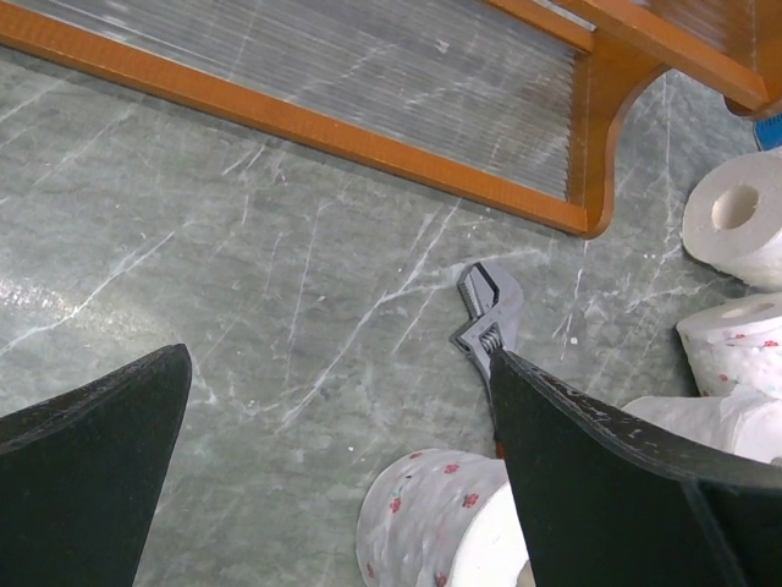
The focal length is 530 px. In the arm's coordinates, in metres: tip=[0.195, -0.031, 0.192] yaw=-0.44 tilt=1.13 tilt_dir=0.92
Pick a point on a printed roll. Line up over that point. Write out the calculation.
Printed roll: at (750, 424)
Spot straight below the gripper: (219, 378)
Offset right in the image ≈ 0.326 m
Offset up in the image ≈ -0.025 m
Image right, in the arm's axes = (cos(yaw), sin(yaw)) = (cos(-0.44), sin(-0.44)) = (0.905, -0.426)
Image up, in the arm's axes = (-sin(yaw), cos(yaw)) = (0.426, 0.905)
Move = offset right * image right + offset up * image up = 0.326 * (0.905, -0.426) + (-0.025) * (0.426, 0.905) = (0.284, -0.162) m
New position = tip + move = (0.195, -0.031) + (0.284, -0.162) = (0.479, -0.193) m
Length of the move = sqrt(0.284^2 + (-0.162)^2) = 0.327 m
Already lined up (within 0.02 m)? 0.327 >= 0.02, so no
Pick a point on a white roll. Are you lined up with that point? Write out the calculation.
White roll: at (780, 226)
Spot straight below the gripper: (219, 378)
Offset right in the image ≈ 0.412 m
Offset up in the image ≈ 0.129 m
Image right, in the arm's axes = (cos(yaw), sin(yaw)) = (cos(-0.44), sin(-0.44)) = (0.905, -0.426)
Image up, in the arm's axes = (-sin(yaw), cos(yaw)) = (0.426, 0.905)
Move = offset right * image right + offset up * image up = 0.412 * (0.905, -0.426) + 0.129 * (0.426, 0.905) = (0.428, -0.059) m
New position = tip + move = (0.195, -0.031) + (0.428, -0.059) = (0.623, -0.090) m
Length of the move = sqrt(0.428^2 + (-0.059)^2) = 0.432 m
Lined up (within 0.02 m)? 0.432 >= 0.02, so no
